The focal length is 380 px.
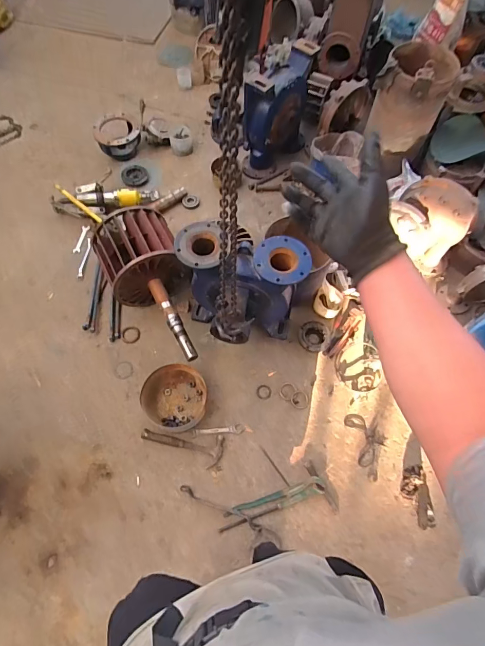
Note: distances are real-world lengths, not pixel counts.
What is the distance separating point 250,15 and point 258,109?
140.1 centimetres

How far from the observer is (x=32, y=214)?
1.903 m

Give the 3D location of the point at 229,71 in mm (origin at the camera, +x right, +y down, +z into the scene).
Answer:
(-19, -371, 561)

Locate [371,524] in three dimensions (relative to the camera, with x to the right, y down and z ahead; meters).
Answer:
(0.469, 0.733, 1.386)

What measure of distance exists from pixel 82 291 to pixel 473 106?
2.167 m

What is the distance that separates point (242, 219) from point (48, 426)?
1.300 metres

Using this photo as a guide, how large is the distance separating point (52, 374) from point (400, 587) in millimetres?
1502

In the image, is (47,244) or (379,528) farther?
(47,244)

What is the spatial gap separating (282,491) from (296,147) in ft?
5.723

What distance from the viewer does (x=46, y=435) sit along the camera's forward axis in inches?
57.20

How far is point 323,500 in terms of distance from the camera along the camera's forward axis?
138.9 cm

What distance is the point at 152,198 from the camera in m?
1.959

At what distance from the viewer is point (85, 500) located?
4.482 ft

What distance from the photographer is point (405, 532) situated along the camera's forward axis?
53.54 inches

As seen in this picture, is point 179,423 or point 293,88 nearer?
point 179,423

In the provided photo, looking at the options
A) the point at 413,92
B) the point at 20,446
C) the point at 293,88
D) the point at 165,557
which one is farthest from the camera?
the point at 293,88

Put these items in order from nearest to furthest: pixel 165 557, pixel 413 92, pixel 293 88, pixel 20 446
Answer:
pixel 165 557, pixel 20 446, pixel 413 92, pixel 293 88

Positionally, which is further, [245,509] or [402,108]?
[402,108]

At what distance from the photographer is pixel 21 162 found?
2075mm

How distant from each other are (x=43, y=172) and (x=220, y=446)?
1.697 metres

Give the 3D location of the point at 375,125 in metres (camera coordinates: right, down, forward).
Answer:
(0.648, -0.967, 1.855)

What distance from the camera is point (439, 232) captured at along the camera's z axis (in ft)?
5.171

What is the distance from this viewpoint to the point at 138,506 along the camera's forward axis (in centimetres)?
135.9
